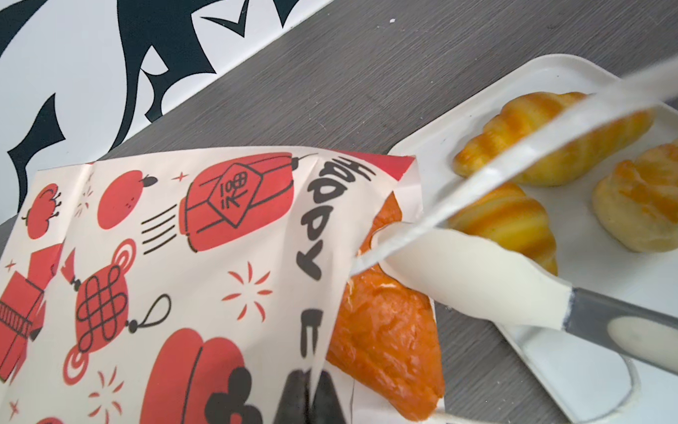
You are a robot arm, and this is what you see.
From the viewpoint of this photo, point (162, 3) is 38.5 cm away.
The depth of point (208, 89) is 44.1 cm.
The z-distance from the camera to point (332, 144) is 35.9 cm.
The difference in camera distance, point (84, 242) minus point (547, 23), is -19.9 cm.
